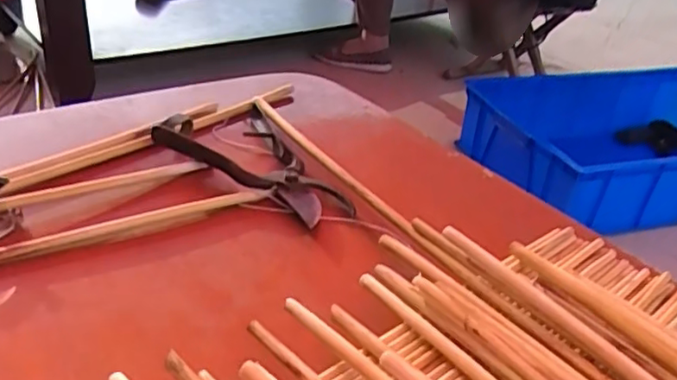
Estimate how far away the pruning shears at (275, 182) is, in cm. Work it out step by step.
Edges: (171, 116), (354, 217)
Real size parallel to the image plane ≈ 18.4 cm
Apparent size = √((354 - 171)² + (217 - 116)²) = 209 px
Focal length ≈ 630 px
Depth = focal length × real size / apparent size = 630 × 18.4 / 209 = 55.5 cm
